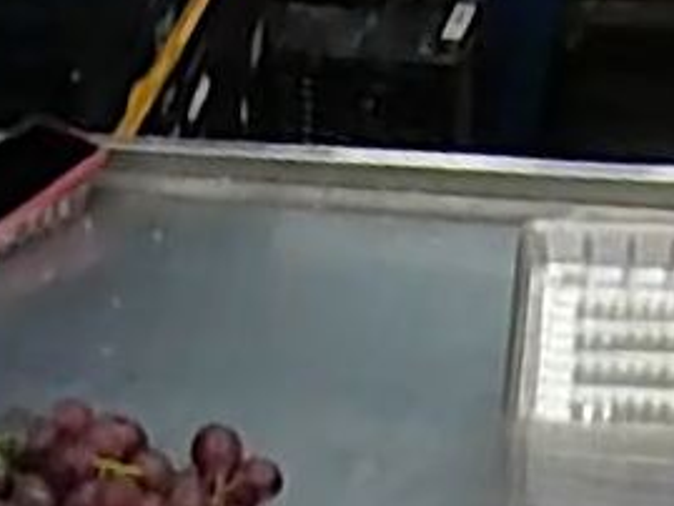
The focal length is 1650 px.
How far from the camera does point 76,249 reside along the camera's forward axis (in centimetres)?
107.6

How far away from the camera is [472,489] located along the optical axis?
2.903ft

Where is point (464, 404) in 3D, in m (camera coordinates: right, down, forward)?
(0.069, 0.083, 0.946)

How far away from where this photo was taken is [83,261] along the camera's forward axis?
1.070 meters

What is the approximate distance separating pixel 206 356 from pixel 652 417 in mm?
278

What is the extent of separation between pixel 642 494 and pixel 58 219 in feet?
1.481

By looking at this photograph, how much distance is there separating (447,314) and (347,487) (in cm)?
17.2

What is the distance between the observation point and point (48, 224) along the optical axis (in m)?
1.088

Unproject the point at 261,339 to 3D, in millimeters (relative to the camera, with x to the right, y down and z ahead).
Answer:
(-46, 53, 1015)

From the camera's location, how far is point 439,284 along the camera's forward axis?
3.453ft

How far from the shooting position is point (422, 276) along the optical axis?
41.72 inches

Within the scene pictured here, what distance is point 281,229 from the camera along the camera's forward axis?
1.107 m

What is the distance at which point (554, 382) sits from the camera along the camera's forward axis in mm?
865

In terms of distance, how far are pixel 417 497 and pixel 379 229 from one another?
0.268 meters

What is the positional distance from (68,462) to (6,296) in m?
0.267

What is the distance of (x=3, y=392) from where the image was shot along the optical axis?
0.965m

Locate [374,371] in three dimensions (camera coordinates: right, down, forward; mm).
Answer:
(21, 69, 980)
